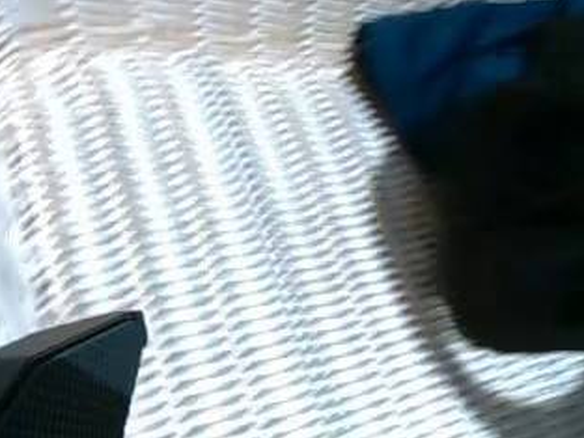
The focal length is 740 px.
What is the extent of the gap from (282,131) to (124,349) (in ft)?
0.708

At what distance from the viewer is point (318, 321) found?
0.889 ft

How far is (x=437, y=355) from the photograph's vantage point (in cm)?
28.1

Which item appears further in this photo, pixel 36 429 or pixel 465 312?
pixel 465 312

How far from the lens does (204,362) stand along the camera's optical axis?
247 millimetres

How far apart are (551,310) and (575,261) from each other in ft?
0.073

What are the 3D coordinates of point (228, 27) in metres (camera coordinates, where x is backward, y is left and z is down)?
(-0.313, 0.025, -0.079)

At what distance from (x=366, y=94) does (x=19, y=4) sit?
0.147m

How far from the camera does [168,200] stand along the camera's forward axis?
27.4cm

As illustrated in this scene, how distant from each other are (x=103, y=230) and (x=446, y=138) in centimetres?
14.3

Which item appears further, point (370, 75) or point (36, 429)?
point (370, 75)

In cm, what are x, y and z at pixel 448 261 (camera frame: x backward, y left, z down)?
(-29.2, -6.3, 1.7)

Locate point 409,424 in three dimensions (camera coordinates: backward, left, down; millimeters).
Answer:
(-262, -43, 75)

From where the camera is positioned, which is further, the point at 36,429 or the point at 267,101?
the point at 267,101

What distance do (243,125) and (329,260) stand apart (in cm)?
6.6

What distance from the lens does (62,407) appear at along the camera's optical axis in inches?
3.44

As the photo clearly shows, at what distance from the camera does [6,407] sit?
7.8 centimetres

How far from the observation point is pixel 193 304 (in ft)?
0.840

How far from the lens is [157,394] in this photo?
236mm

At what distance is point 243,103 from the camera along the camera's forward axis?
311 mm

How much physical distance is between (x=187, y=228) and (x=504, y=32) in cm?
18.3
